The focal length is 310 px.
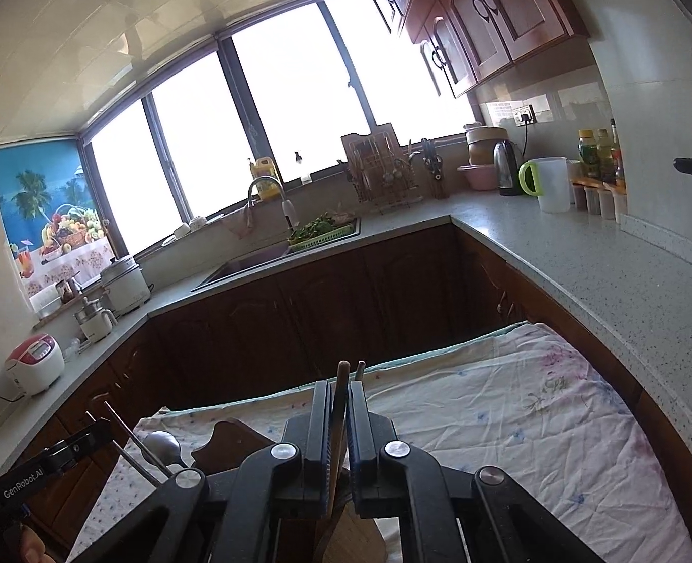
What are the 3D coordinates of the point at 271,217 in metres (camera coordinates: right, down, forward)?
(-0.405, -0.356, 1.646)

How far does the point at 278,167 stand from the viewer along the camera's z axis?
1.73m

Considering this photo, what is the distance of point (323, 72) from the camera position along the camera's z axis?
5.090 feet

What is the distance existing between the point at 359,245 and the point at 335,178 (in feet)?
1.99

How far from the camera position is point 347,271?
117.8 centimetres

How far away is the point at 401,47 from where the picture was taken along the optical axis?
1.45m

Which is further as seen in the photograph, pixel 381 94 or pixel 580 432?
pixel 381 94

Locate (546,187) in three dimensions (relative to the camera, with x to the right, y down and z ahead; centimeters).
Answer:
(58.1, -28.7, 73.7)

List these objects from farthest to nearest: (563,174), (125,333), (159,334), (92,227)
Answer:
(92,227) → (159,334) → (125,333) → (563,174)

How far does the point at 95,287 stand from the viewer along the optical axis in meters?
1.45

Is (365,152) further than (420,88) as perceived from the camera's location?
No

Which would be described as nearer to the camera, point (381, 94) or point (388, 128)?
point (388, 128)

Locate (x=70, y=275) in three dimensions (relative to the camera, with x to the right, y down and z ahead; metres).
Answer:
(-1.765, -0.094, 1.405)

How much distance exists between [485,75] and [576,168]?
1.451ft

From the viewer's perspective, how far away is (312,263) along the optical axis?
1.17m

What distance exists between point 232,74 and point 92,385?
6.119ft

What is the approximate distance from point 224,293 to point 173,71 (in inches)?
64.52

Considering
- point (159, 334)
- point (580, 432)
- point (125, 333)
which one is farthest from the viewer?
point (159, 334)

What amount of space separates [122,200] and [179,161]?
58.1cm

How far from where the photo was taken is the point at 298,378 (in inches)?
53.50

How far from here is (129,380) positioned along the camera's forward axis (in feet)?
3.45

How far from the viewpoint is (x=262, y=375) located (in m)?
1.37

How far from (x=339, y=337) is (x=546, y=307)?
0.91 metres
